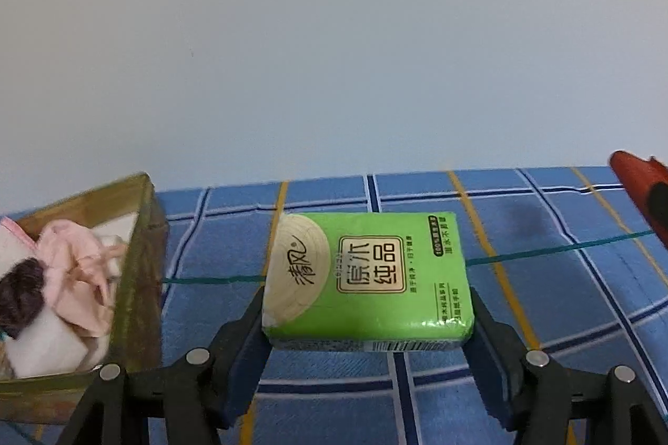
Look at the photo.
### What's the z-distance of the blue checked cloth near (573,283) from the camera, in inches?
6.9 in, roughly.

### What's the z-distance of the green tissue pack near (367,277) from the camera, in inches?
3.7 in, roughly.

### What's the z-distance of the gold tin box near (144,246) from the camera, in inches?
6.4 in, roughly.

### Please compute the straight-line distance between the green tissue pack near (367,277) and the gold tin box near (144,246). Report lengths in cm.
roughly 15.2 cm

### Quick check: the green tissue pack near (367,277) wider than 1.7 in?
Yes

